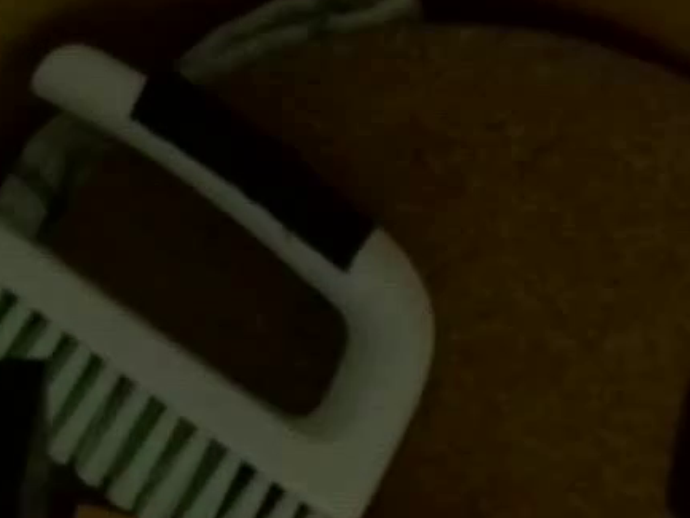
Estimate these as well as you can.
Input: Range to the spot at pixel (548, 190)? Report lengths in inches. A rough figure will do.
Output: 8 inches.
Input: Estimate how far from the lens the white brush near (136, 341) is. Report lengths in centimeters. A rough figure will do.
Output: 19 centimeters.
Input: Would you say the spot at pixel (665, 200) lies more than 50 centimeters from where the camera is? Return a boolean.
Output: False
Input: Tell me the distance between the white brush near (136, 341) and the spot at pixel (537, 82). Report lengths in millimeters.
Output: 83 millimeters.
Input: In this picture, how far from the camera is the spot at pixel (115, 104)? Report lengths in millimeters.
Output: 201 millimeters.
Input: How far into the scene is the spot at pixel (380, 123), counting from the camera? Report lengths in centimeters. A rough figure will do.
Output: 22 centimeters.
